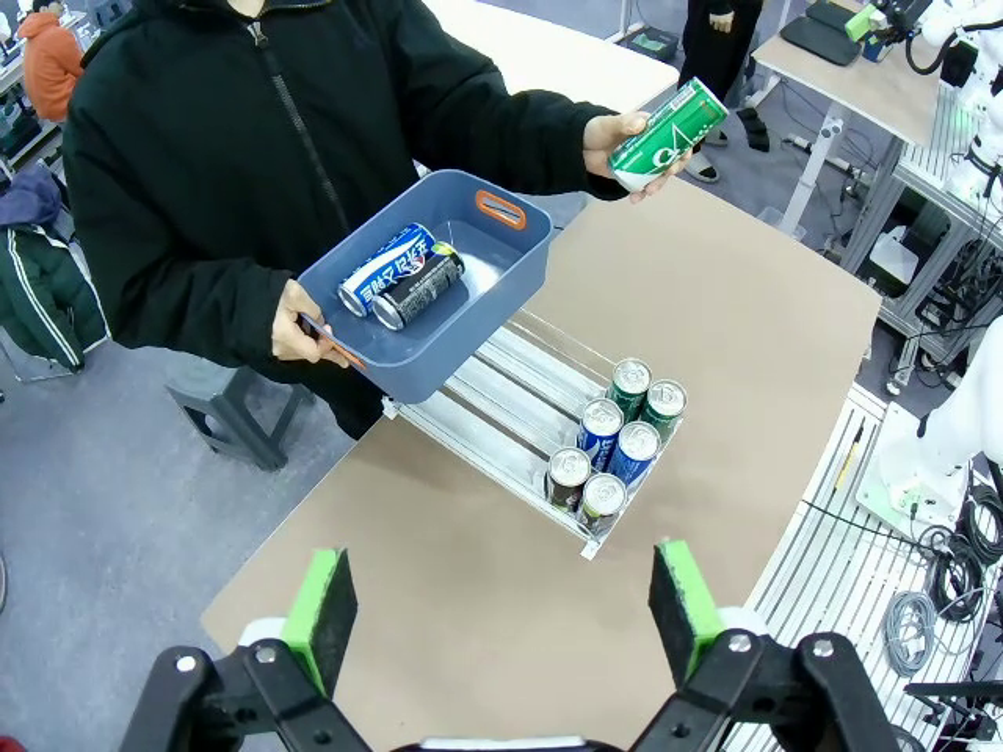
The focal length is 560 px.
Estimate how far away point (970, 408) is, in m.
0.66
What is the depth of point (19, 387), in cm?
195.8
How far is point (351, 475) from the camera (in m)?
0.81
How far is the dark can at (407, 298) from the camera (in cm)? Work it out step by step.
Actual size ≈ 11.9 cm
Edge pixels: (381, 322), (455, 254)
Size in pixels = √((455 − 381)² + (322 − 254)²) = 100 px
Depth = focal length × actual size ÷ size in pixels = 560 × 11.9 ÷ 100 = 66.6 cm
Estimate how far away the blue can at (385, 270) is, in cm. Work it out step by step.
Actual size ≈ 13.3 cm
Edge pixels: (346, 305), (428, 234)
Size in pixels = √((428 − 346)² + (305 − 234)²) = 108 px
Depth = focal length × actual size ÷ size in pixels = 560 × 13.3 ÷ 108 = 69.0 cm
